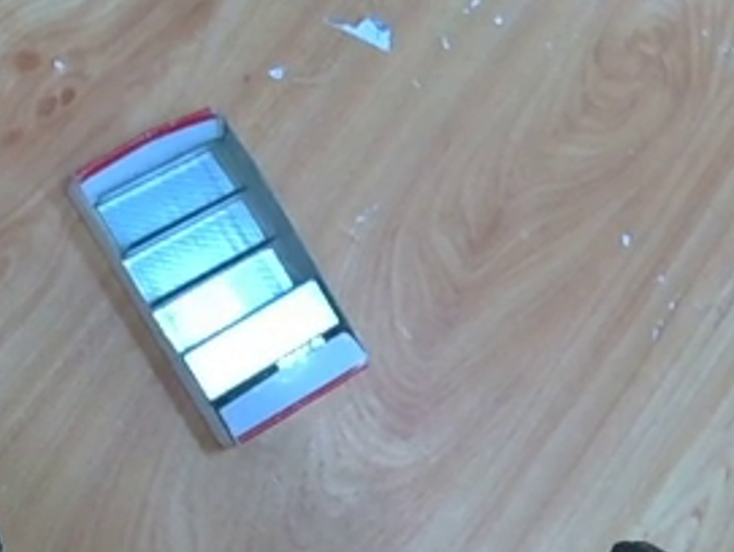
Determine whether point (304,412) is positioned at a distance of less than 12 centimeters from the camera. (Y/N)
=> N
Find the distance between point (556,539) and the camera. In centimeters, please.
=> 26.1 centimeters
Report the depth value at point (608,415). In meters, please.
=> 0.276 meters
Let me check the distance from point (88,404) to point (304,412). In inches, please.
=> 2.0 inches
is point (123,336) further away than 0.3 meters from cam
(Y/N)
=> N
